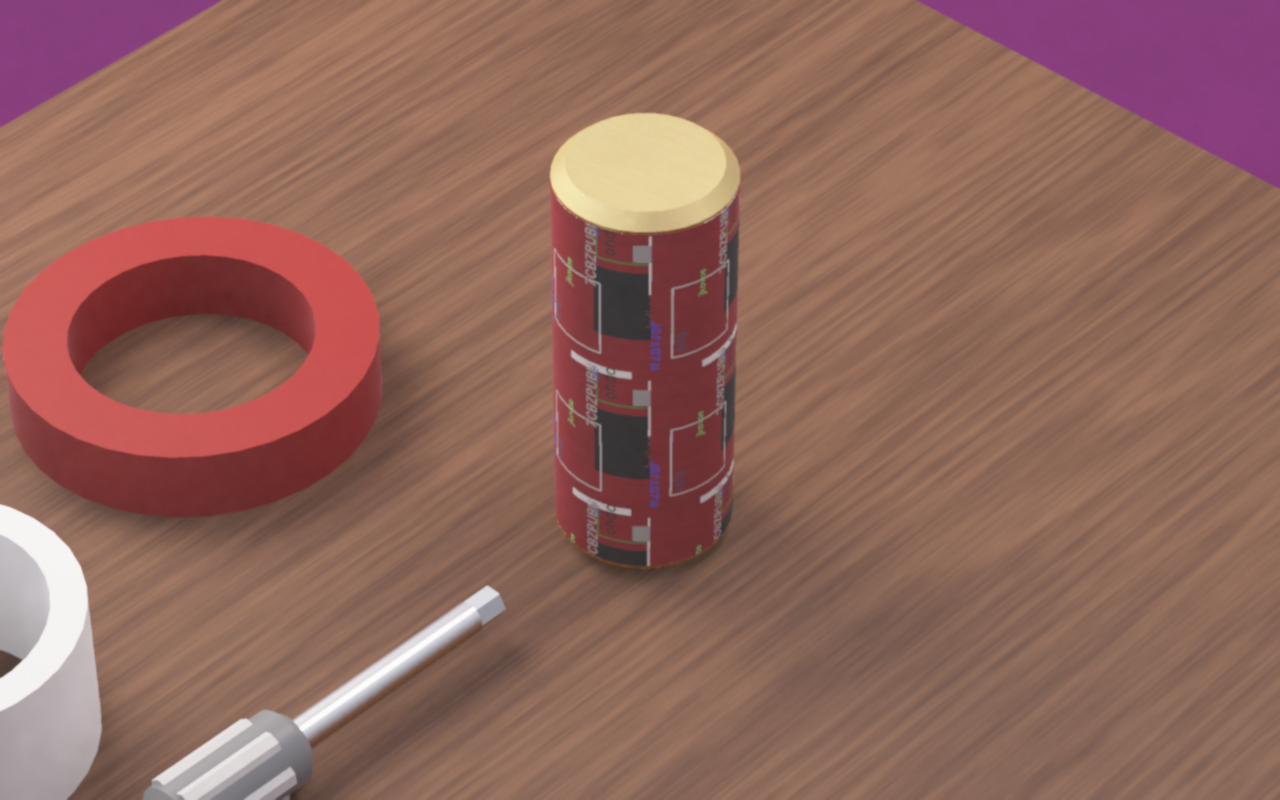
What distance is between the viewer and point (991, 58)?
1417 millimetres

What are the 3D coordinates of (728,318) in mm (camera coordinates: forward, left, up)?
(1174, -25, 23)

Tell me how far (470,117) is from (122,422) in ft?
0.687

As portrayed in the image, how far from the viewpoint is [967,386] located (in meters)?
1.286

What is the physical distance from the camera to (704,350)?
1.171m

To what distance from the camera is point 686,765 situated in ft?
3.813

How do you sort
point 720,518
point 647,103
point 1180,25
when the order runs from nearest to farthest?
point 720,518
point 647,103
point 1180,25

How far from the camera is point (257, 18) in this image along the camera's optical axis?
4.704ft

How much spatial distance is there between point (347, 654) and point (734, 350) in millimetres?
142

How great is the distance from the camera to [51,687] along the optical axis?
112.3cm

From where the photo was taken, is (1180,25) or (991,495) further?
(1180,25)

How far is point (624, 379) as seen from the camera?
1.171 meters

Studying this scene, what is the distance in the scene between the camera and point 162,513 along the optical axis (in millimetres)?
1239

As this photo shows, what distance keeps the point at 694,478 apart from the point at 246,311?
0.184 metres

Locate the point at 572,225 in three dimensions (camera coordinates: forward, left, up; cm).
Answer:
(114.6, 1.9, 4.8)

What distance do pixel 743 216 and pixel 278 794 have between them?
0.304 metres

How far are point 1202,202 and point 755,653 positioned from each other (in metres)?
0.260

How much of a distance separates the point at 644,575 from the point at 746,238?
0.163m

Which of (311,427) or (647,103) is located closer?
(311,427)

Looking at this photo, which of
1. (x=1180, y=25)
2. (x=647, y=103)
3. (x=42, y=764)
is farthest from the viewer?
(x=1180, y=25)

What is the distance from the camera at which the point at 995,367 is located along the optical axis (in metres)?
1.293

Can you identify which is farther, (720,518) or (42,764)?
(720,518)

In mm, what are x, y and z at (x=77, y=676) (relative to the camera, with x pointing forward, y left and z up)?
(1136, 154, -76)
